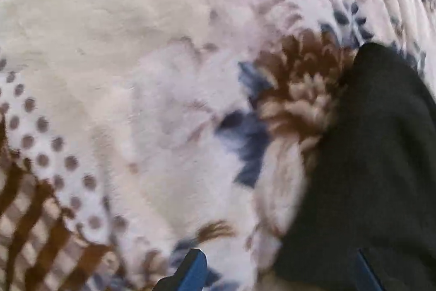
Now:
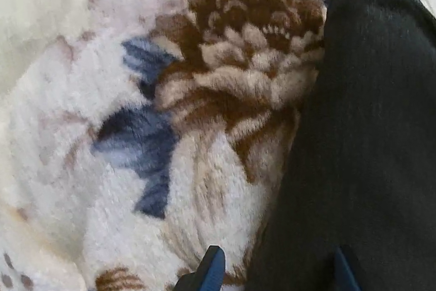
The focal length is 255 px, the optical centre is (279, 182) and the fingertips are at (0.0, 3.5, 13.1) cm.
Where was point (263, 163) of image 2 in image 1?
[313, 165]
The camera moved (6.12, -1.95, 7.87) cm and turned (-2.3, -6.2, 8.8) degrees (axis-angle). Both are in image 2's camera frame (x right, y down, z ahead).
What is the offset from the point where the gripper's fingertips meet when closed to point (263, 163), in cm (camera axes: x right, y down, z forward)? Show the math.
Same point in image 1: (313, 165)
Lens distortion: small
Without the rotation = (313, 165) rotated by (2.3, 6.2, -8.8) degrees = (338, 147)
Shift in x = 338 - 263 = 75 px
Pixels from centre = 338 - 279 = 59 px
Depth = (focal length * move right - pixels from centre * move ahead) / shift = (255 * 6.12 - 59 * 7.87) / 75 = (1560.6 - 464.33) / 75 = 1096.27 / 75 = 14.6 cm
Right of the camera = (x - centre x) * depth / focal length = (263 - 279) * 14.6 / 255 = -0.9 cm
Down from the camera = (y - centre y) * depth / focal length = (163 - 182) * 14.6 / 255 = -1.1 cm
Offset = (right, down, depth) - fingertips = (-0.9, -1.1, 14.6) - (0.0, 3.5, 13.1) = (-0.9, -4.6, 1.5) cm
Would closing now pinch that exact spot? no
